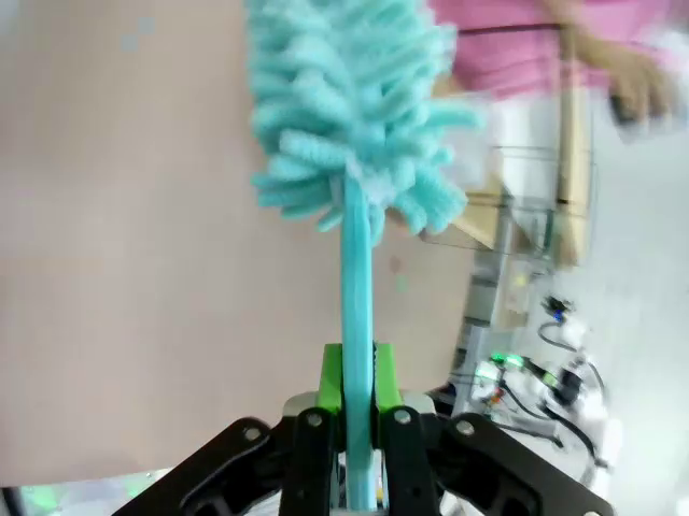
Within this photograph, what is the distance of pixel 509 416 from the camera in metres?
2.446

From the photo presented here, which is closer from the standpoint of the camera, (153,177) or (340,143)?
(340,143)

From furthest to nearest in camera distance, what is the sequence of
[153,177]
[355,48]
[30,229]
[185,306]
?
[185,306] → [153,177] → [30,229] → [355,48]

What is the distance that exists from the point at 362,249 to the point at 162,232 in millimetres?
324

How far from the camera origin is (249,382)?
49.6 cm

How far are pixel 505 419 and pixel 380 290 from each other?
7.286 ft

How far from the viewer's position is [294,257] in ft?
1.776

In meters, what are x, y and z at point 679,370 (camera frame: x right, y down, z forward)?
(2.818, 0.822, 2.404)

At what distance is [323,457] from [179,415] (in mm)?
395

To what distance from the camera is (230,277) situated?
455 millimetres

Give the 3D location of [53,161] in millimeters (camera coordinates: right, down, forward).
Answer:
(-263, -100, 261)

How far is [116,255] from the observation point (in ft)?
1.086

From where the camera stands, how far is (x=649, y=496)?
7.529ft

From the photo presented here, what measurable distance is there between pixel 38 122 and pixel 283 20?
0.284 meters

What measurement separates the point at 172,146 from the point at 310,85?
31.7 centimetres

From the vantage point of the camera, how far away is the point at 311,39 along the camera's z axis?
111mm

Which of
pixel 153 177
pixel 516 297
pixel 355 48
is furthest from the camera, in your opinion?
pixel 516 297

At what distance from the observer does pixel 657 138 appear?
7.371 feet

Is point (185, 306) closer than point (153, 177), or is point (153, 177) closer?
point (153, 177)

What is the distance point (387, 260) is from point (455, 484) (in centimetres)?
65.1

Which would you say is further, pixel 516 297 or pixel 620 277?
pixel 620 277

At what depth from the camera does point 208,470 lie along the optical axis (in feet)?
0.269

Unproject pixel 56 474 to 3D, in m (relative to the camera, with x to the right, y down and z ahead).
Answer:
(-0.304, 0.207, 0.278)
